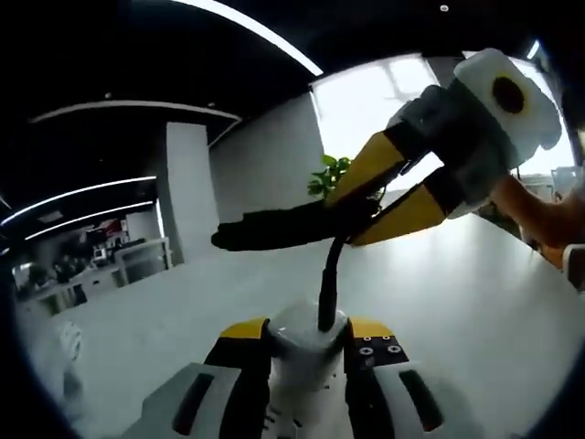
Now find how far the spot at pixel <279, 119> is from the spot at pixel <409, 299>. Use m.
2.956m
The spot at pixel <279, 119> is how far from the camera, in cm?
254.6cm
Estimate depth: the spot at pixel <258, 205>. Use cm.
303.3cm
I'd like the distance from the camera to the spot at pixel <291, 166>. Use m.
2.600m
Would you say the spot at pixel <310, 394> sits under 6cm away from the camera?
Nope
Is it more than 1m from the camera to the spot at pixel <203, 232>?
Yep
